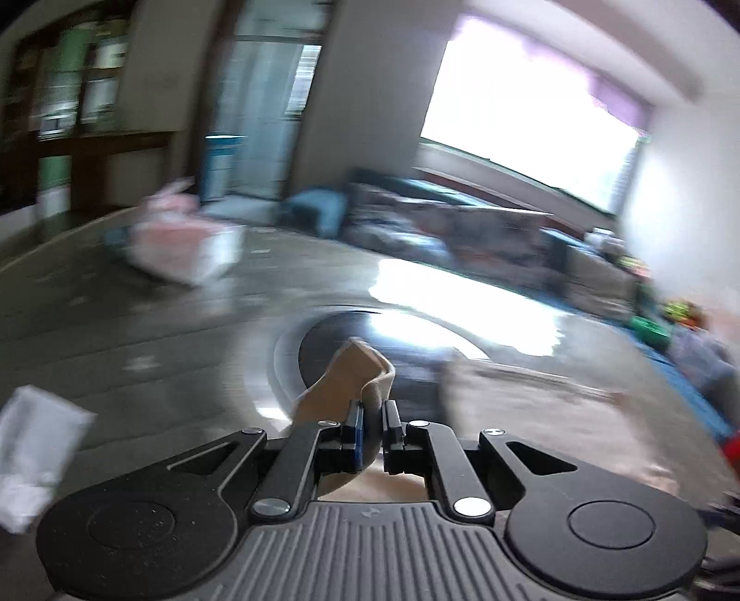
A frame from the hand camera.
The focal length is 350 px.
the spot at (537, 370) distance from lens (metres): 0.416
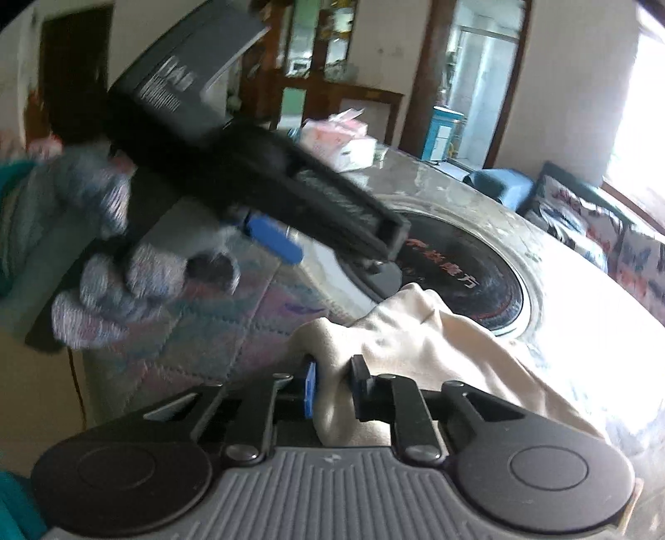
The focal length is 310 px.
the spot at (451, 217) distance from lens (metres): 0.434
